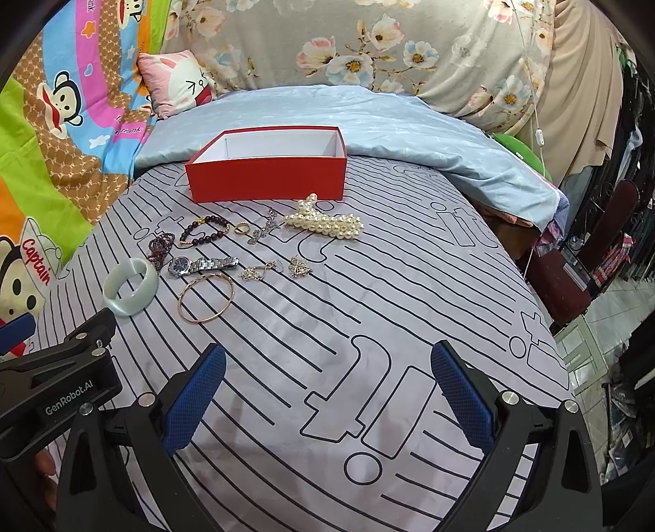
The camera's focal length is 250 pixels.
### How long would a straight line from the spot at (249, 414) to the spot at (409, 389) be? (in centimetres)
12.1 centimetres

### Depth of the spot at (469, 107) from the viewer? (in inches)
35.4 inches

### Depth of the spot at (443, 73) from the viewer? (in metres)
0.826 metres

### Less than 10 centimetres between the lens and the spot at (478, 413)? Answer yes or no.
yes

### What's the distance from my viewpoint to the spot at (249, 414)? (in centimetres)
15.6 centimetres

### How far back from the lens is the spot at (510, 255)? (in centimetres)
63.8 centimetres

